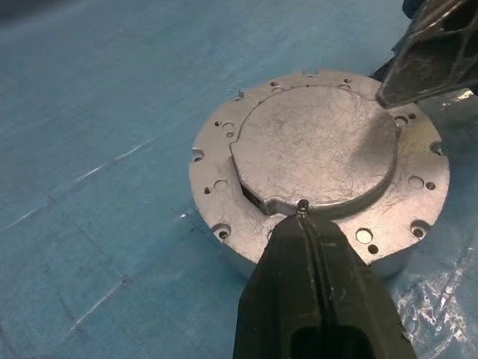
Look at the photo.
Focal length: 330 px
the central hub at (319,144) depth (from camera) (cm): 12.0
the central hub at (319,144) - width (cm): 6.0
